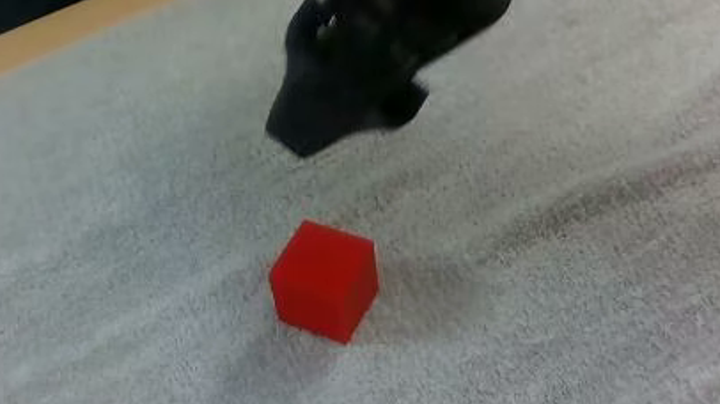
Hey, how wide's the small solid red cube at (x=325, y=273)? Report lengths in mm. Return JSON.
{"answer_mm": 51}
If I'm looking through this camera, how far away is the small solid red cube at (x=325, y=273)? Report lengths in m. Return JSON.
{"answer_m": 0.500}
